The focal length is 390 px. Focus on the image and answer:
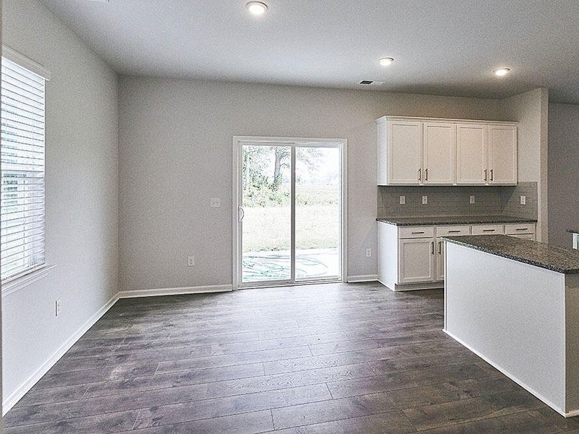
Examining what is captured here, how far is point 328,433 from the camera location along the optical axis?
2.07 meters

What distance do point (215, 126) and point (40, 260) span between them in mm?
2700

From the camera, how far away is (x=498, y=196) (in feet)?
19.1

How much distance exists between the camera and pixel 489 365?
2787 millimetres

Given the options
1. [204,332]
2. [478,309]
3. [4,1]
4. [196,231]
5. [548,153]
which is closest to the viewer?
[4,1]

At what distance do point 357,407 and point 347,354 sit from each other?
75cm

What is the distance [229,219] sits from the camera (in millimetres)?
5094

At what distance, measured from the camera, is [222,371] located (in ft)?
9.29

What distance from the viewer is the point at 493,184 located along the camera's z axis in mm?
5412

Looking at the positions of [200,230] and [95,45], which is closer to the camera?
[95,45]

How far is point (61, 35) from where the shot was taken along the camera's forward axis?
3.25 metres

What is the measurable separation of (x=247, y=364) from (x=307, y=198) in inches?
111

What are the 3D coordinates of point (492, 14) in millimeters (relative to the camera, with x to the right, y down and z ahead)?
(1608, -1605, 2970)

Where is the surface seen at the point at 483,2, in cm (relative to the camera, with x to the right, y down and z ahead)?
(144, -159, 279)

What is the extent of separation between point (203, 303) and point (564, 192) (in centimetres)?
578

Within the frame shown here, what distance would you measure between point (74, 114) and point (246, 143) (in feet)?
6.87

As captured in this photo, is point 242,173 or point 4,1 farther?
point 242,173

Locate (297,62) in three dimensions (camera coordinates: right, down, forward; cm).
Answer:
(10, -169, 423)

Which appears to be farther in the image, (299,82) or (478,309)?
(299,82)

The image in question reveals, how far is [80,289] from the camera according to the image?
12.0 ft

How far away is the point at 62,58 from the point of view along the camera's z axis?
128 inches

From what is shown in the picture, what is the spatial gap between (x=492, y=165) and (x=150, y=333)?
192 inches

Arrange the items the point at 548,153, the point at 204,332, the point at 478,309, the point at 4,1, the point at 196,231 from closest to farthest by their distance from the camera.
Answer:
the point at 4,1 → the point at 478,309 → the point at 204,332 → the point at 196,231 → the point at 548,153
